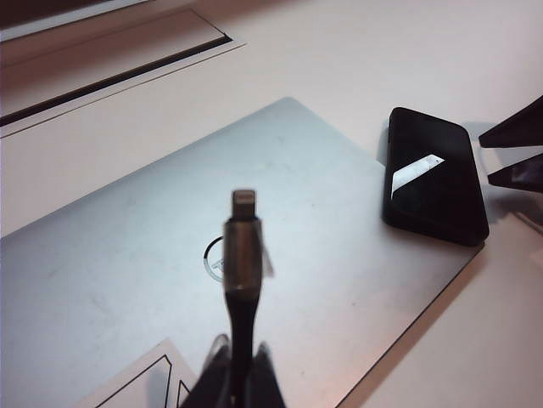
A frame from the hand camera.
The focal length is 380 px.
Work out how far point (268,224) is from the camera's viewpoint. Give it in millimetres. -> 295mm.
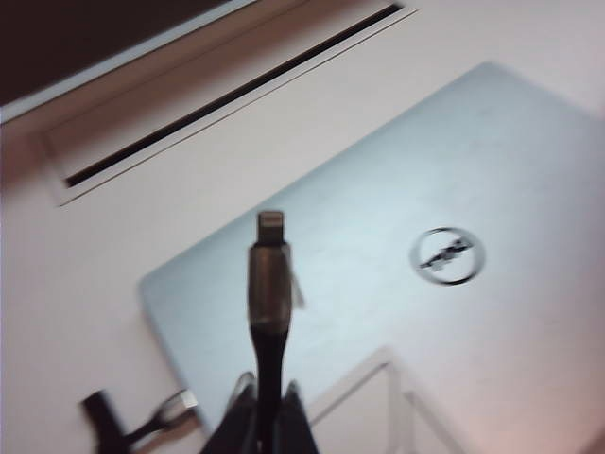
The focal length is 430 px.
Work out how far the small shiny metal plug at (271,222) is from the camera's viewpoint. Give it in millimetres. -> 94mm.
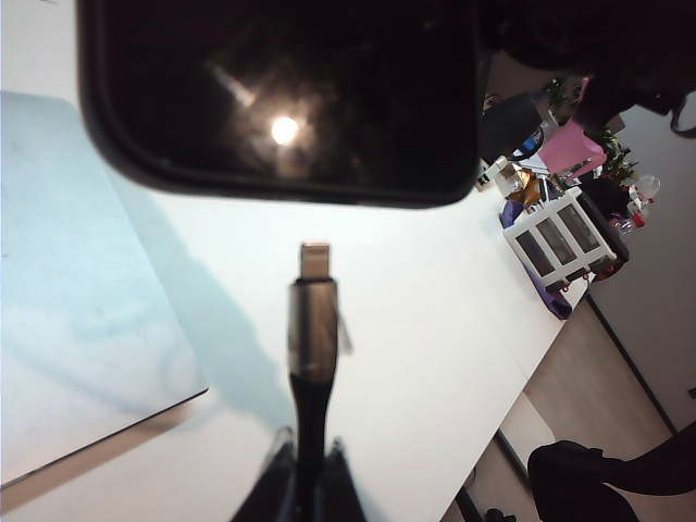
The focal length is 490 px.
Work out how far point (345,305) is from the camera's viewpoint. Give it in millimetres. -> 510mm.
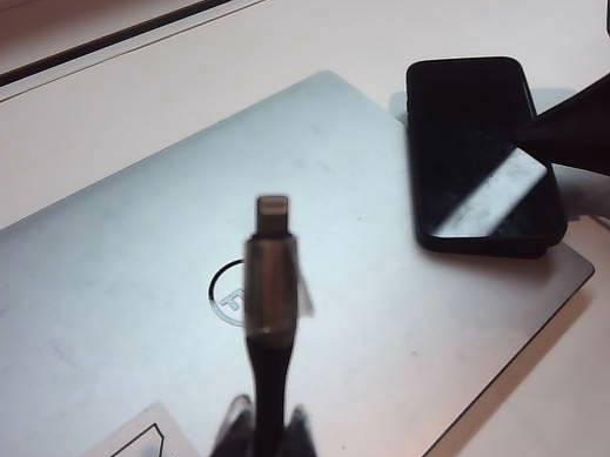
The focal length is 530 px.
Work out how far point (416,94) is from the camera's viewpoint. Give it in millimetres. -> 372mm.
